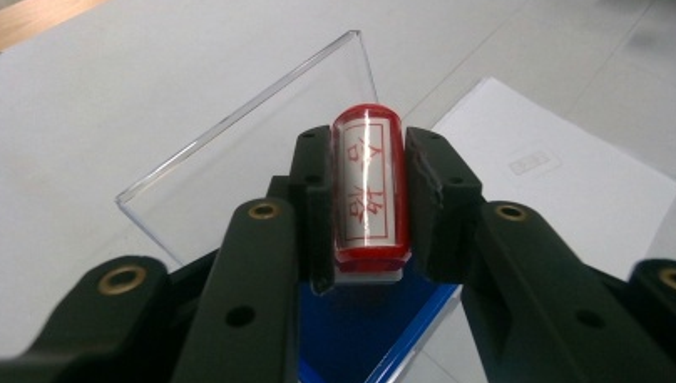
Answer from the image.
What's the spatial distance between the point at (129, 51) and the red cylindrical plastic stamp located at (368, 193)?
12.0 inches

Given the red cylindrical plastic stamp located at (368, 193) and the point at (5, 71), return the one closer to the camera.
The red cylindrical plastic stamp located at (368, 193)

Check which of the point at (220, 290) and the point at (86, 229) is farther from the camera.
The point at (86, 229)

Quick one: depth of the point at (559, 44)?
12.5 inches

Guess how far the point at (512, 20) is from the lens.
13.0 inches

